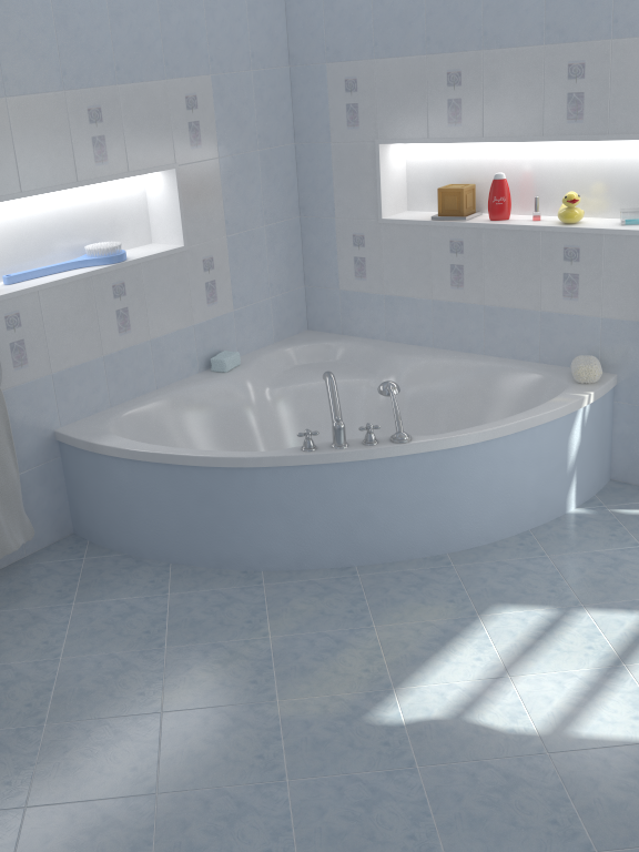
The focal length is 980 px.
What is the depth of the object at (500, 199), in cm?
399.3
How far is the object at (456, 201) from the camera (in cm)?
415.3
